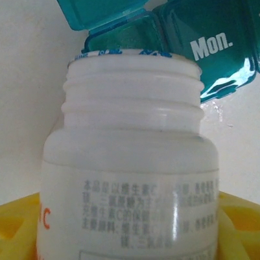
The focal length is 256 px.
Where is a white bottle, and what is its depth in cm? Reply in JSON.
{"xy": [130, 163], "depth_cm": 5.3}
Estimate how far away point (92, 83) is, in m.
0.061
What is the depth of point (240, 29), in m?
0.087
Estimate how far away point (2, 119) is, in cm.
10.9
